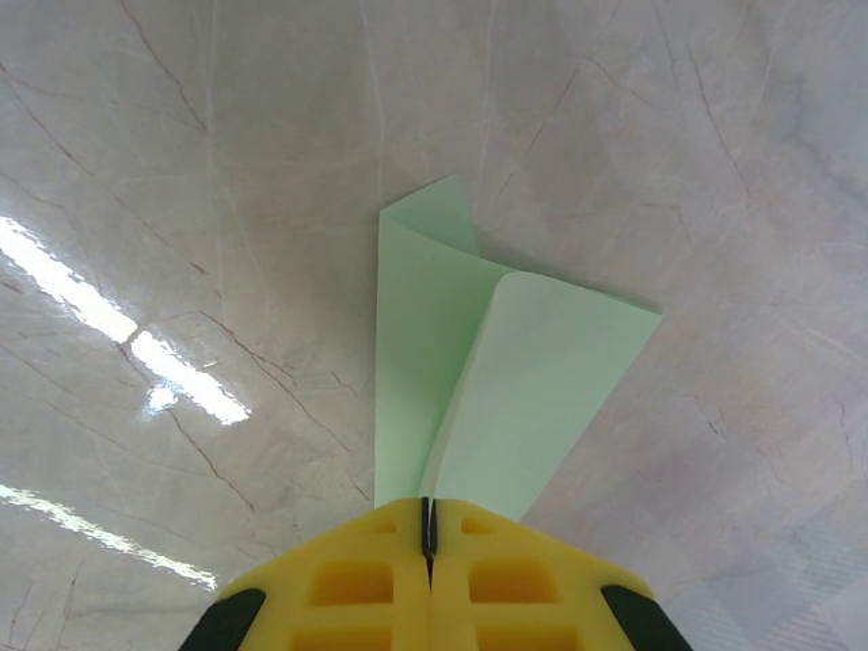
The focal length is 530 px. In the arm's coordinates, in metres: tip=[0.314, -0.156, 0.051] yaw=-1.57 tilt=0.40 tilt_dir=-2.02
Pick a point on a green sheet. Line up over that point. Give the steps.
Green sheet: at (502, 360)
Spot straight below the gripper: (374, 402)
Offset right in the image: about 0.031 m
Offset up in the image: about 0.004 m
Image right, in the arm's axes = (cos(yaw), sin(yaw)) = (cos(-1.57), sin(-1.57)) = (0.001, -1.000)
Image up, in the arm's axes = (-sin(yaw), cos(yaw)) = (1.000, 0.001)
Move = offset right * image right + offset up * image up = 0.031 * (0.001, -1.000) + 0.004 * (1.000, 0.001) = (0.004, -0.031) m
New position = tip + move = (0.314, -0.156) + (0.004, -0.031) = (0.318, -0.187) m
Distance to move = sqrt(0.004^2 + (-0.031)^2) = 0.031 m
Lined up before the move (within 0.02 m)? 0.031 >= 0.02, so no
